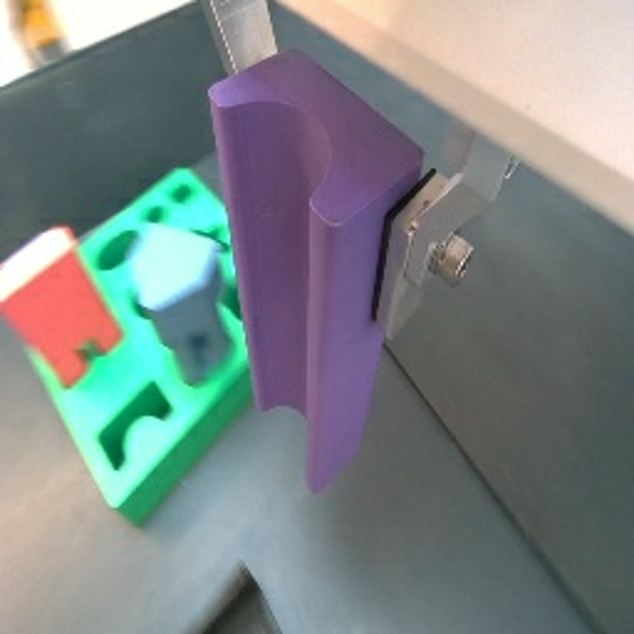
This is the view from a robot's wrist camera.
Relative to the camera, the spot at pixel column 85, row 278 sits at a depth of 33 centimeters.
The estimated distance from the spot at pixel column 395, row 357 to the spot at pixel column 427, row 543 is 14 centimeters.
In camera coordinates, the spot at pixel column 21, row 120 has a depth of 43 centimeters.
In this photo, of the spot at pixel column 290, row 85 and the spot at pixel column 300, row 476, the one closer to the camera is the spot at pixel column 290, row 85.
